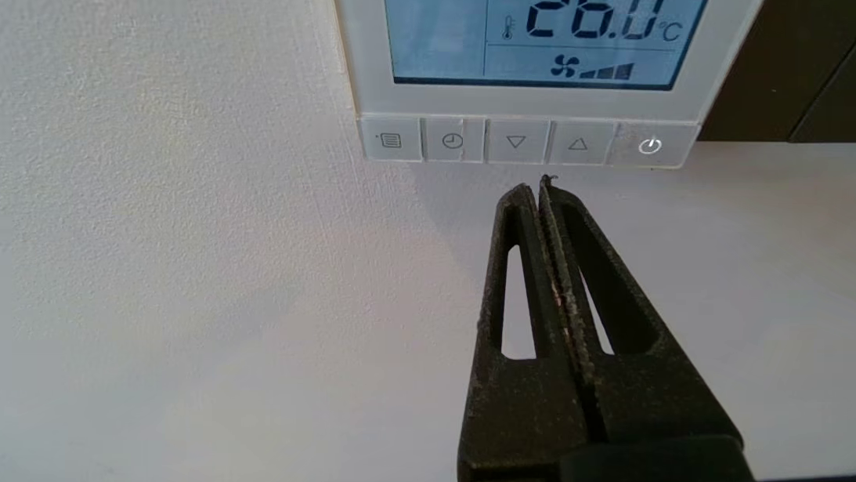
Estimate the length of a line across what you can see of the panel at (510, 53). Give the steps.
Physical size ≈ 8.5 cm
Edges: (344, 53), (737, 53)
Size in pixels = 737 − 344 = 393 px
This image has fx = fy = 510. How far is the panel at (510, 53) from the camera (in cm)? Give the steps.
Depth = focal length × physical size / size in pixels = 510 × 8.5 / 393 = 11.0 cm
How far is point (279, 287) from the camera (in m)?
0.231
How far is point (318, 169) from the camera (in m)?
0.167
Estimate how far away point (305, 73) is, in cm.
13.8
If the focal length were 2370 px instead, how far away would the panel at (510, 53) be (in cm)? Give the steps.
Depth = focal length × physical size / size in pixels = 2370 × 8.5 / 393 = 51.3 cm
